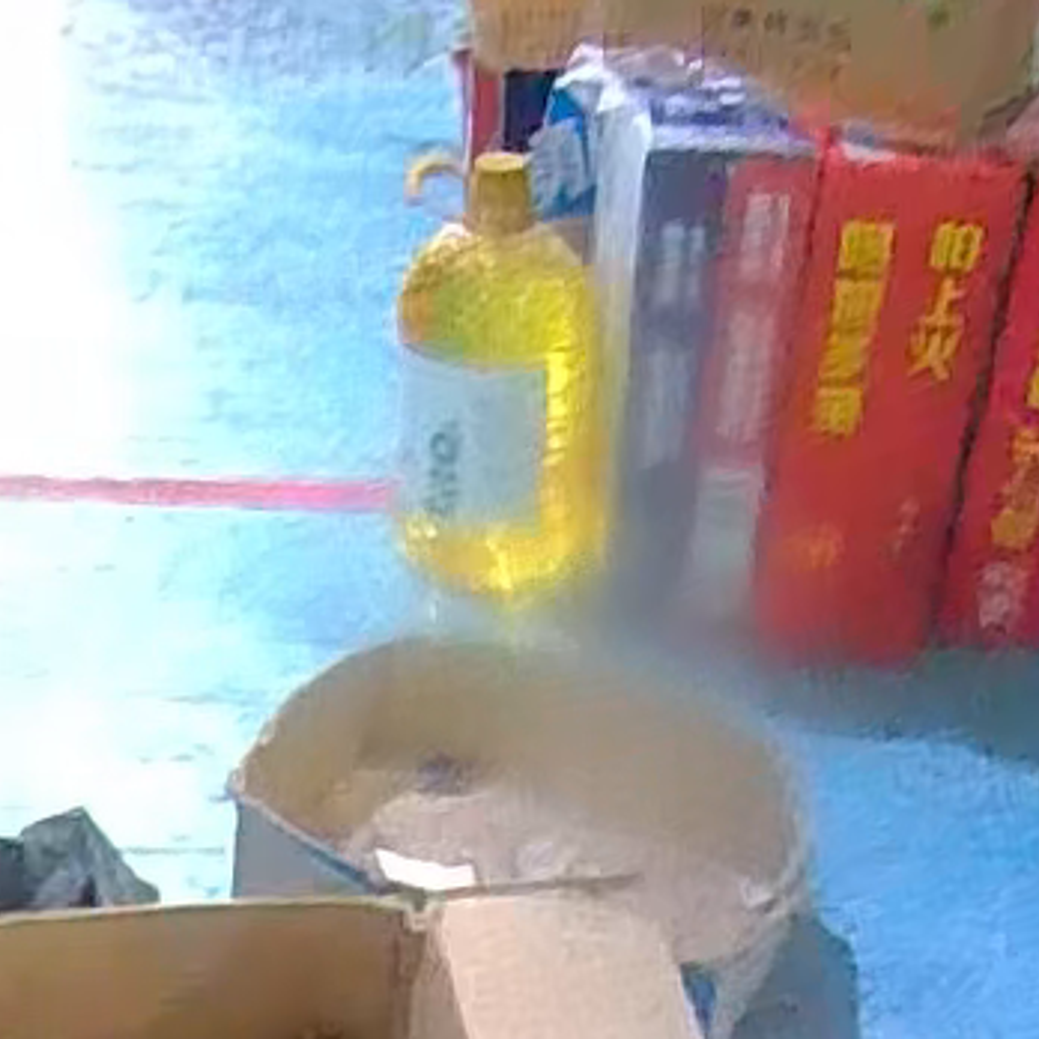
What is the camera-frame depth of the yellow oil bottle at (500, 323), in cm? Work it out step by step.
Edges: (503, 151), (500, 605)
Actual span across the view ≈ 36.3 cm
Apparent span = √((503 − 500)² + (605 − 151)²) = 454 px
Focal length ≈ 1760 px
Depth = focal length × actual span ÷ apparent span = 1760 × 36.3 ÷ 454 = 140.7 cm
